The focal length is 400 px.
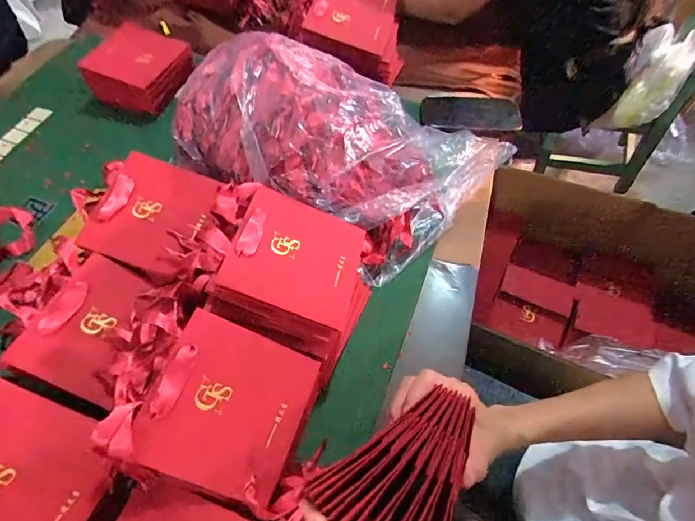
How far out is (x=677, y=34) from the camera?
0.96 m

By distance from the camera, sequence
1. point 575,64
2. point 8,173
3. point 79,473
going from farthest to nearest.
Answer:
point 575,64 → point 8,173 → point 79,473

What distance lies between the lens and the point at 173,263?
0.48 metres

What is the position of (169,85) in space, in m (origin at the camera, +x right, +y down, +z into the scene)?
(-0.323, -0.317, 0.736)

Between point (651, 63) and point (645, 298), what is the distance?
0.56 meters

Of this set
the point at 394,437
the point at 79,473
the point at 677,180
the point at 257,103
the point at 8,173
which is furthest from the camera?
the point at 677,180

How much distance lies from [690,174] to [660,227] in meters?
0.63

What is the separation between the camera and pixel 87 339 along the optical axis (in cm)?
43.8

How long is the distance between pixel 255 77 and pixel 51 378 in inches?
16.81

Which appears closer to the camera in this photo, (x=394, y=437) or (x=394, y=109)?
(x=394, y=437)

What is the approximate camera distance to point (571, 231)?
793 millimetres

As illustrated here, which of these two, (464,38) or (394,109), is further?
(464,38)

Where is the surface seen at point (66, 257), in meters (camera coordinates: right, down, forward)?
(-0.317, -0.003, 0.456)

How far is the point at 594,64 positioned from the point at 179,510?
40.37 inches

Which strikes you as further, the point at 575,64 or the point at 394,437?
the point at 575,64

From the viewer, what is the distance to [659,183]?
3.940ft

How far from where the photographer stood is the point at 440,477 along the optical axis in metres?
0.31

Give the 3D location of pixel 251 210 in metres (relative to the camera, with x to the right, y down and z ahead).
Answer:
(-0.105, -0.055, 0.441)

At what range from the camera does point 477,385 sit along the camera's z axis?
22.19 inches

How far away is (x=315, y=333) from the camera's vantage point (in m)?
0.43

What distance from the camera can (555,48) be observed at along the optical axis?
78.4 cm

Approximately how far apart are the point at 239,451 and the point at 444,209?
0.41 metres

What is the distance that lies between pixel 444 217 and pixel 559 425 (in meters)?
0.30
